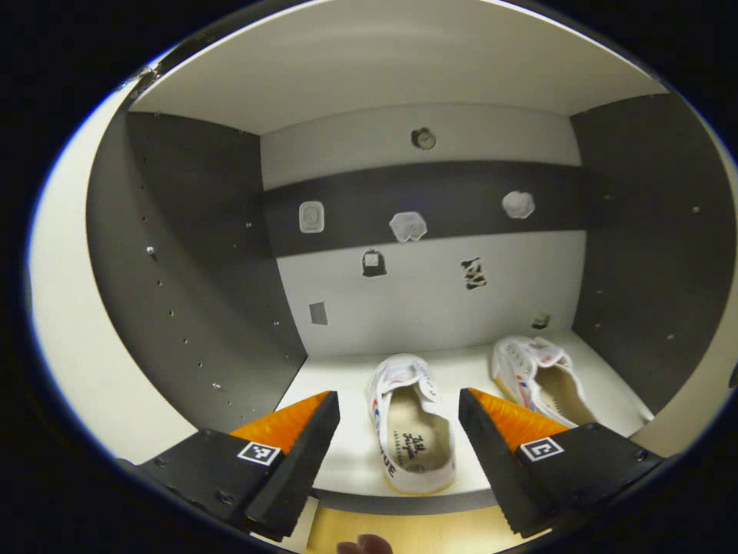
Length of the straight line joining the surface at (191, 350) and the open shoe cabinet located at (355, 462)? Roughly 21.1 cm in a straight line.
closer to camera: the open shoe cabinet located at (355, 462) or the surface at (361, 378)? It's the open shoe cabinet located at (355, 462).
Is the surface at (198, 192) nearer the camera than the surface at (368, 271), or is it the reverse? Closer: the surface at (198, 192)
